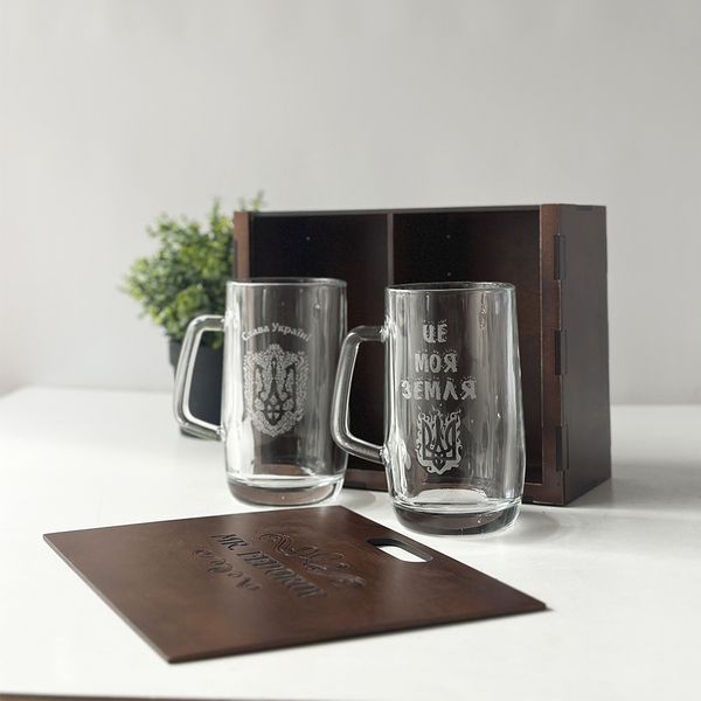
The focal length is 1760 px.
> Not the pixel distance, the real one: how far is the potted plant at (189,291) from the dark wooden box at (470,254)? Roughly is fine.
1 ft
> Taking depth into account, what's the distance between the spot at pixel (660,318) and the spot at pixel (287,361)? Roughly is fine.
2 ft
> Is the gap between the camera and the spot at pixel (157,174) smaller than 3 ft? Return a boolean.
false
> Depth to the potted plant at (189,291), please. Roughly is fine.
5 ft
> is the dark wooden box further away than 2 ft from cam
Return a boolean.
true
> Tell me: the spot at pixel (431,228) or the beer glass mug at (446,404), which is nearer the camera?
the beer glass mug at (446,404)
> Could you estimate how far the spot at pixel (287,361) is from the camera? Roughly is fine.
4 ft
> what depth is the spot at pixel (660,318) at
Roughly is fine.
6 ft
